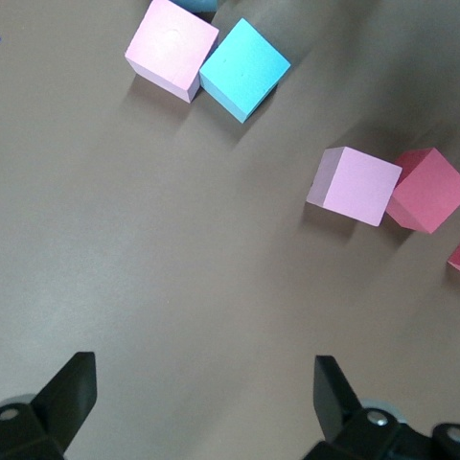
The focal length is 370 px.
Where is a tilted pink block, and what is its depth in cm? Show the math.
Location: (356, 185)
Opposite edges: (342, 215), (365, 154)
Apparent size = √((365 - 342)² + (215 - 154)²) = 65 px
Actual size ≈ 6.0 cm
Distance from the camera = focal length · actual size / apparent size = 370 · 6.0 / 65 = 34.2 cm
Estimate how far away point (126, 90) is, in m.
0.387
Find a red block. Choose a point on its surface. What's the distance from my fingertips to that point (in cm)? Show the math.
Where the fingertips would meet: pixel (205, 374), depth ≈ 16.4 cm
Red block: pixel (432, 188), depth ≈ 35.2 cm
Forward = object depth - fingertip depth = 35.2 - 16.4 = 18.8 cm
Right of the fingertips ≈ 20.4 cm
Down from the fingertips ≈ -10.6 cm
Straight-line distance = √(forward² + right² + down²) = √(18.8² + 20.4² + (-10.6)²) = 29.7 cm
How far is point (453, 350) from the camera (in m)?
0.444
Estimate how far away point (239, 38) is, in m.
0.325
